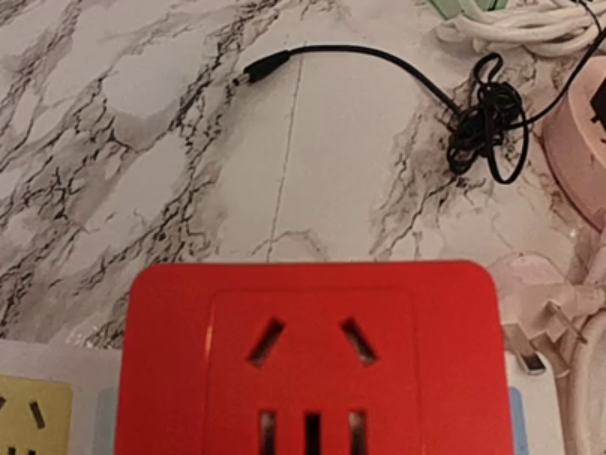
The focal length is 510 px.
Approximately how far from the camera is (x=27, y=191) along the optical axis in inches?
6.78

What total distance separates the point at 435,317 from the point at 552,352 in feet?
0.36

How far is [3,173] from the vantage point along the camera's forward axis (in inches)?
6.91

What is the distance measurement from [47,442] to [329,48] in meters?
0.18

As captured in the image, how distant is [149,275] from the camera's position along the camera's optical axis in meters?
0.07

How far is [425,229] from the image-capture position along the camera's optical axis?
174 millimetres

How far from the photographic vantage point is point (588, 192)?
0.17 metres

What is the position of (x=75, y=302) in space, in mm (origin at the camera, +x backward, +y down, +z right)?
(-154, 25, -75)

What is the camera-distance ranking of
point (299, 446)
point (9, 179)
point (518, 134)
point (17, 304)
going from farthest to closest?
point (518, 134) → point (9, 179) → point (17, 304) → point (299, 446)

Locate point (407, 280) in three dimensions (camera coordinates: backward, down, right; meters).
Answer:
(-0.074, 0.008, 0.015)

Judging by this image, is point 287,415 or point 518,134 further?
point 518,134

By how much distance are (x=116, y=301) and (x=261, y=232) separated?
54 mm

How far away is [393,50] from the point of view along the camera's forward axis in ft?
0.71

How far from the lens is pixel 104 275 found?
0.522ft

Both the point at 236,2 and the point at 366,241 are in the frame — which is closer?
the point at 366,241

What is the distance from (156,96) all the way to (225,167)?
0.153 ft

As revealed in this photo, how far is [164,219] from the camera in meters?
0.17

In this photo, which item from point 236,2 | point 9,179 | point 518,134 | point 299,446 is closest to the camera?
point 299,446

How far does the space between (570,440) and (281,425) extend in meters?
0.12

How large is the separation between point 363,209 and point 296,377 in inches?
4.49

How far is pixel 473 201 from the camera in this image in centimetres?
18.0

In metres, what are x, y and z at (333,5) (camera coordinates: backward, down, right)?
(-0.229, -0.107, 0.015)

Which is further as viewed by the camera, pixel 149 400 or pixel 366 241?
pixel 366 241
